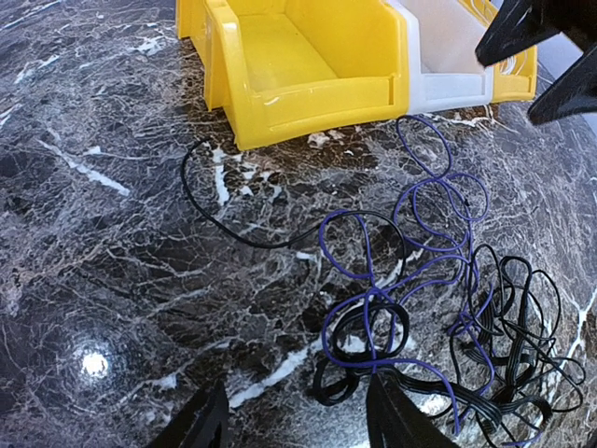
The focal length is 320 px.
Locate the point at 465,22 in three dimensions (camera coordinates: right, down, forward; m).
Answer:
(0.160, -0.184, 0.221)

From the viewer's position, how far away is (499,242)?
0.209m

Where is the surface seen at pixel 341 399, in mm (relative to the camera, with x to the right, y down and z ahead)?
(25, 84, 139)

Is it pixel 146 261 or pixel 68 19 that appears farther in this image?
pixel 68 19

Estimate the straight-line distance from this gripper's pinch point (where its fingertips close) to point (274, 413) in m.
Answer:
0.054

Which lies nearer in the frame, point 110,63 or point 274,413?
point 274,413

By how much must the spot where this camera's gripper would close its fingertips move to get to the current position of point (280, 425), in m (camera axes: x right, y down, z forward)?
(-0.007, 0.040, 0.039)

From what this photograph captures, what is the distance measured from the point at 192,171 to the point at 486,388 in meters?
0.224

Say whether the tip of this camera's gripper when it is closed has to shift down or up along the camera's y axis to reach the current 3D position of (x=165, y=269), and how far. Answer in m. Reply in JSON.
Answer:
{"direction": "up", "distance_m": 0.032}

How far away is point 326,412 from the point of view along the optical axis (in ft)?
0.454

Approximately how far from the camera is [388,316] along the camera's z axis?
166 millimetres

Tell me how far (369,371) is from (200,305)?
0.301 ft

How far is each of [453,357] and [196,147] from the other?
0.655 feet

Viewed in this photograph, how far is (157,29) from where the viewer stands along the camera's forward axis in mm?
225

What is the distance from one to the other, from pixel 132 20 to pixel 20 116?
13.5 cm

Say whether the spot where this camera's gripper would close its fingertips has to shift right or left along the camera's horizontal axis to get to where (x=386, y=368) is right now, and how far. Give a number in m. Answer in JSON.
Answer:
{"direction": "right", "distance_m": 0.048}

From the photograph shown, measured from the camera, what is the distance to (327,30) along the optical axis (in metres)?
0.223

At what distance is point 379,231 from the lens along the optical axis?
0.187 metres

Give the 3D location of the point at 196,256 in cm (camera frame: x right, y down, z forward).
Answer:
(-4.8, 1.6, 15.7)

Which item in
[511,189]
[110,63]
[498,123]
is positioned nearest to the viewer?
[110,63]

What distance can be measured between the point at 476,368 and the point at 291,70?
0.809 feet

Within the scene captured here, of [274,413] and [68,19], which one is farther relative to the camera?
[68,19]

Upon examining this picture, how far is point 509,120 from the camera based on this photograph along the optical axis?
0.292 metres

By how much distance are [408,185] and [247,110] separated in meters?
0.121

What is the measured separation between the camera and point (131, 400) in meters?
0.120

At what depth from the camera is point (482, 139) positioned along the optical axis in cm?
25.7

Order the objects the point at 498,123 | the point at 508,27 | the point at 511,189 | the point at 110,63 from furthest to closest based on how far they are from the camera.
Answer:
the point at 498,123
the point at 511,189
the point at 110,63
the point at 508,27
